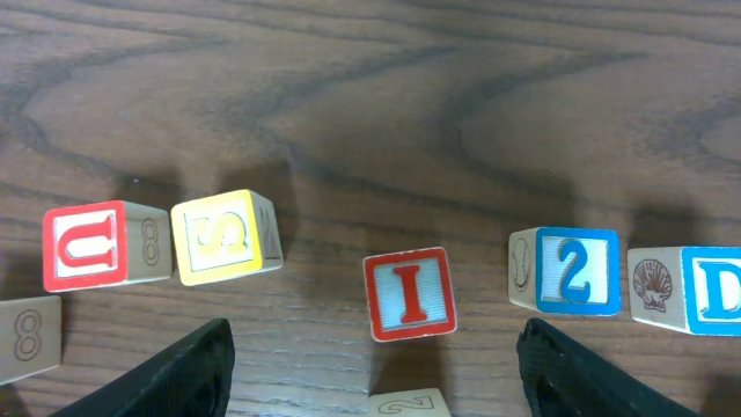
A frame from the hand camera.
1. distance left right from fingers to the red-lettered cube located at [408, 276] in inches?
right 0.5 inches
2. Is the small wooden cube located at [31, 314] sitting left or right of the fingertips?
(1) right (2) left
2
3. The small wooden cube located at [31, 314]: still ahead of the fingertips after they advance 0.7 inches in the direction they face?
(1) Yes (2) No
1
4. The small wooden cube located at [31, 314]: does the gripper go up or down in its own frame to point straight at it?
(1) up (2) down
2
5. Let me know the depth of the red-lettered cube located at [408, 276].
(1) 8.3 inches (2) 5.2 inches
2
